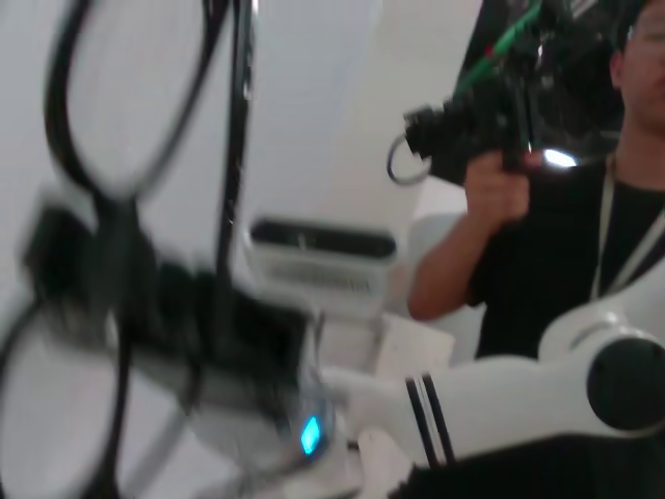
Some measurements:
How far away does point (200, 236) sit from the point where this was shot, in cm?
61.7
how far away is point (211, 226) from the camera in this shot
Report lengths in cm.
61.9
Let me know the depth of point (28, 129). Report lengths in cm.
57.1
depth check: point (257, 141) vs point (365, 161), which is farther
point (365, 161)
What's the distance to point (106, 51) from the camera position, in cm?
57.5
camera to point (188, 159) distance pls
Report lengths in cm.
60.5
